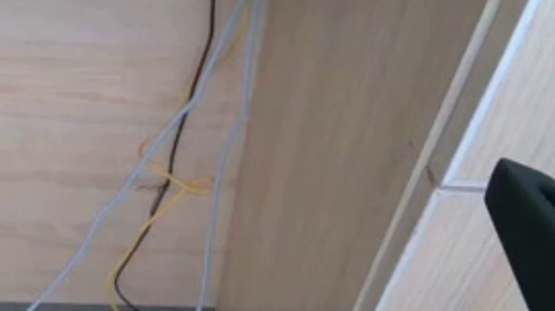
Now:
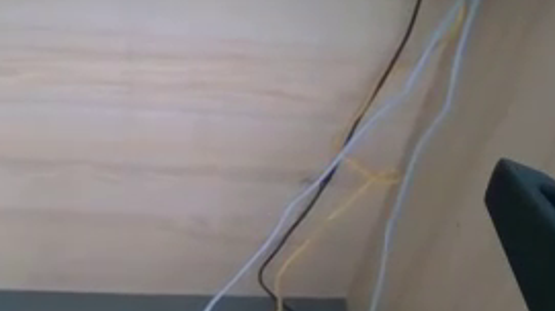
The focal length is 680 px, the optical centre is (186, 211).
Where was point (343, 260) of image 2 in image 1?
[203, 270]
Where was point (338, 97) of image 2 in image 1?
[157, 100]
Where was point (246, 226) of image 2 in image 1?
[94, 233]
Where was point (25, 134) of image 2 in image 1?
out of view
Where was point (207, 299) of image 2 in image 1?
[67, 308]
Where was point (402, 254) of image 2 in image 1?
[236, 266]
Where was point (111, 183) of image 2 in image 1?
out of view
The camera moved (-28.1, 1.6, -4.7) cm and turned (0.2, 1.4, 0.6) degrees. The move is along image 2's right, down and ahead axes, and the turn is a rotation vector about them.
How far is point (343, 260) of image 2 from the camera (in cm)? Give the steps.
In image 1: (203, 270)
Lens distortion: small
With the camera's turn undone = (203, 270) rotated by (-0.2, -1.4, -0.6) degrees = (187, 272)
Shift in x = 187 - 343 = -156 px
Pixels from centre = 187 - 186 = 1 px
Depth = (focal length · move right - pixels from centre · move ahead) / shift = (680 · (-28.1) - 1 · (-4.7)) / (-156) = (-19108 - (-4.7)) / (-156) = -19103.3 / (-156) = 122.5 cm
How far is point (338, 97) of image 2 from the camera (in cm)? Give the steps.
In image 1: (157, 100)
Lens distortion: small
With the camera's turn undone = (157, 100) rotated by (-0.2, -1.4, -0.6) degrees = (139, 103)
Shift in x = 139 - 338 = -199 px
Pixels from centre = 139 - 186 = -47 px
Depth = (focal length · move right - pixels from centre · move ahead) / shift = (680 · (-28.1) - (-47) · (-4.7)) / (-199) = (-19108 - 220.9) / (-199) = -19328.9 / (-199) = 97.1 cm
